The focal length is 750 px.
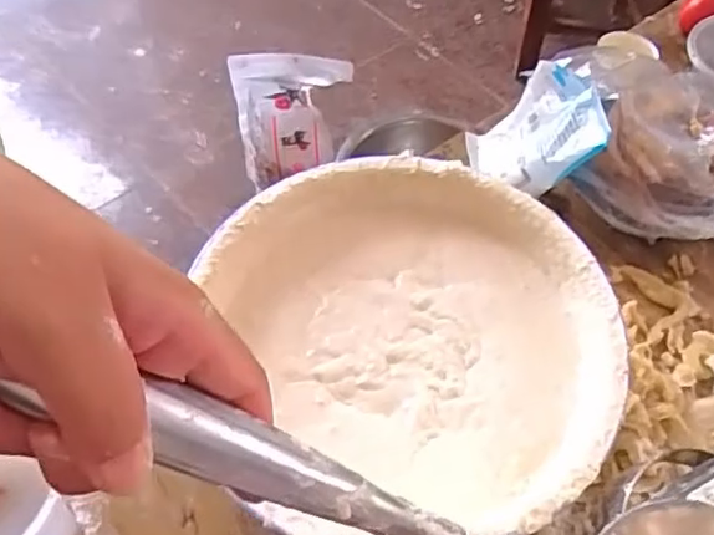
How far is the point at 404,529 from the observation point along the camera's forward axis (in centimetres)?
26.9

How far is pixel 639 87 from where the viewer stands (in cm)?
63.4

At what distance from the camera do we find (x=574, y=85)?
651 millimetres

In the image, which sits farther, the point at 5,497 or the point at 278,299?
the point at 5,497

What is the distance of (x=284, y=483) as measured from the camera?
9.81 inches

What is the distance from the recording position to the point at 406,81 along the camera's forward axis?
1537 millimetres

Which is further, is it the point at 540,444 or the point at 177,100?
the point at 177,100

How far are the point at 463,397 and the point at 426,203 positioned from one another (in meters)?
0.17

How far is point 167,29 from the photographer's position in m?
1.66

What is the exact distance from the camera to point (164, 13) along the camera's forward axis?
1.74 metres

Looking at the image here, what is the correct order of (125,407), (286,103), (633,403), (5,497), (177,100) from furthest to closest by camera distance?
1. (177,100)
2. (286,103)
3. (5,497)
4. (633,403)
5. (125,407)

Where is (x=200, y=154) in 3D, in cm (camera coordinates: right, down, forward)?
(-29.8, -21.8, 146.6)

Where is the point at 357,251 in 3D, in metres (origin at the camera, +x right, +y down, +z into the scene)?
(0.001, -0.013, 0.594)

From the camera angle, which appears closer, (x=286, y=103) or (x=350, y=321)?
(x=350, y=321)

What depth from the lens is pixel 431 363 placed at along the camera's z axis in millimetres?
534

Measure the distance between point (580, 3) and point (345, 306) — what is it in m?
1.26

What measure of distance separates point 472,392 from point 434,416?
0.105 ft

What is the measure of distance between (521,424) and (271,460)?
0.30 m

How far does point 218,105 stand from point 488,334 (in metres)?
1.03

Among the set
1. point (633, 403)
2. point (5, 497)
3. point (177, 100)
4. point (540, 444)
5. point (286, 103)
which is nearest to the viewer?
point (540, 444)

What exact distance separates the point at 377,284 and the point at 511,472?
170 millimetres

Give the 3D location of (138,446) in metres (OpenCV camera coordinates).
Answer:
(-0.060, 0.049, 0.219)

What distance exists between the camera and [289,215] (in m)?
0.60
